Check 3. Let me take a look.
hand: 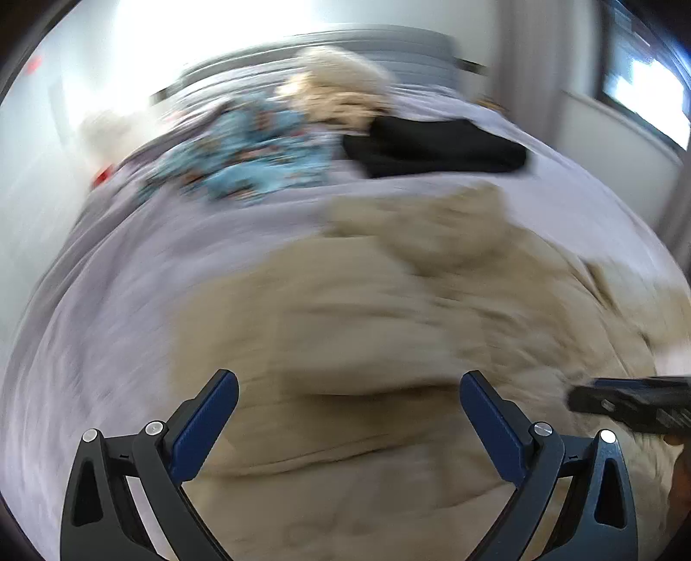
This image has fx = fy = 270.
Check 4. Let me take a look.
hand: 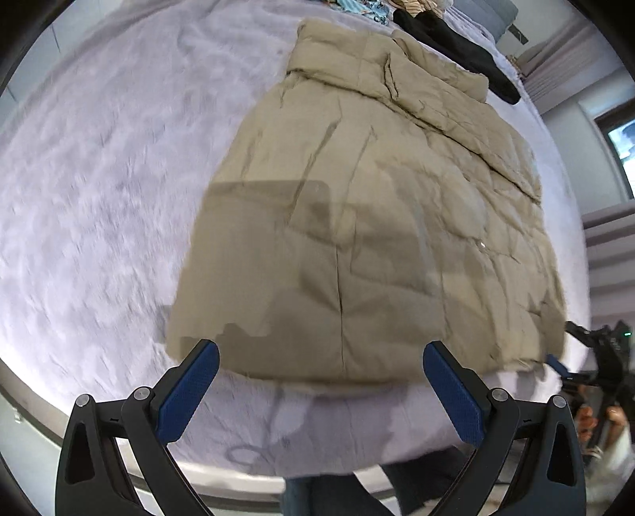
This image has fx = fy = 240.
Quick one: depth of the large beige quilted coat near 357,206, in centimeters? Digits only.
21

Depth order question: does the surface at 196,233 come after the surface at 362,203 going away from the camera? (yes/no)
No

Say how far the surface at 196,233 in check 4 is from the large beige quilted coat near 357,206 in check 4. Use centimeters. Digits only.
14

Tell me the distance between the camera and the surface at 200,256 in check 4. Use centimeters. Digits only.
17

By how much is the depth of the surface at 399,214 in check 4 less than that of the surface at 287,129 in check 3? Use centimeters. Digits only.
38

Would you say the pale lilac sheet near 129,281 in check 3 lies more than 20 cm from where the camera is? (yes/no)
Yes

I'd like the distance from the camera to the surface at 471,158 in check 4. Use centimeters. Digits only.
31

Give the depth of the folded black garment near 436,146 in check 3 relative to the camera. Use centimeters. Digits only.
50

